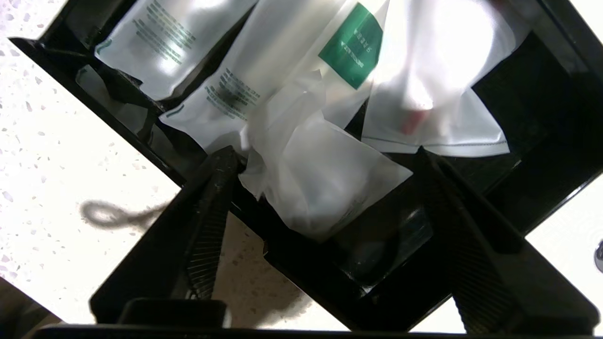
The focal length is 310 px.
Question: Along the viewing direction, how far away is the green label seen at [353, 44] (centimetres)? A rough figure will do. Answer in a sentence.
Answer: That's 14 centimeters.

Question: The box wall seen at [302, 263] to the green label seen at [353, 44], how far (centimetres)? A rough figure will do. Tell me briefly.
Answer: 11 centimeters

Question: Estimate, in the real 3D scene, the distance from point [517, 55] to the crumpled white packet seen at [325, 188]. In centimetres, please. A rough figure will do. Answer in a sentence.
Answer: That's roughly 11 centimeters.

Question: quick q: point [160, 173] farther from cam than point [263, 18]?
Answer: yes

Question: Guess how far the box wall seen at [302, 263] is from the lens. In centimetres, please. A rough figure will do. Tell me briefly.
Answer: About 15 centimeters.

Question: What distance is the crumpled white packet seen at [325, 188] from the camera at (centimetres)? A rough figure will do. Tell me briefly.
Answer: Looks like 13 centimeters.

